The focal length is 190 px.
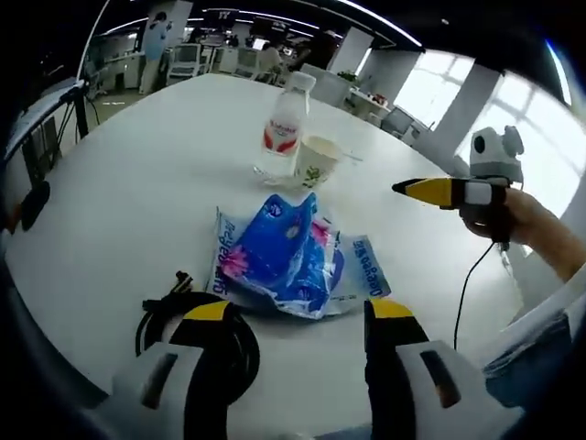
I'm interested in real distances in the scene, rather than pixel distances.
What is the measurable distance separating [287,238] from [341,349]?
138 mm

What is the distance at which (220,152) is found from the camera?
0.317 meters

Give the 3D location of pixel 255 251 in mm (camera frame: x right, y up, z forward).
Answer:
(-44, -34, 189)

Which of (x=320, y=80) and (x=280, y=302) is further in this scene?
(x=320, y=80)

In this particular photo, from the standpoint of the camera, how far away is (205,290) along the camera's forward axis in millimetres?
153

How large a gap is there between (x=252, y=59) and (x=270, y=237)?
2824 mm

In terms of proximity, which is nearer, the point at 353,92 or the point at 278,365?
the point at 278,365

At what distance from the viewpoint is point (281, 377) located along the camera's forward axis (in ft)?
0.444

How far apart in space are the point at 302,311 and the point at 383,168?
0.525 m

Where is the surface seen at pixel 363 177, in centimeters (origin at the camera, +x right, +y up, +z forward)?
(15.7, 10.0, 44.7)

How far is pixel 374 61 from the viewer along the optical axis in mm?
3991

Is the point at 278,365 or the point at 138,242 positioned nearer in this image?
the point at 278,365

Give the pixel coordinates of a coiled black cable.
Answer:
(247,352)

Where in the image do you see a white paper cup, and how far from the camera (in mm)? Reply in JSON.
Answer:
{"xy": [316, 162], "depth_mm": 274}

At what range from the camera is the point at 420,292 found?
0.265m

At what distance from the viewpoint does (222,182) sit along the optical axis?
0.270m

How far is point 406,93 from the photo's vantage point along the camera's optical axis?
3.115 m

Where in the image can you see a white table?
[118,175]

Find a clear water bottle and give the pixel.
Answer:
(282,128)

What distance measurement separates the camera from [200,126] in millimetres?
355

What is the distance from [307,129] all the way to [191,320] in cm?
55.1

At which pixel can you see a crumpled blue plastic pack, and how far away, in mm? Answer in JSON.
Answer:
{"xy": [284, 257], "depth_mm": 188}
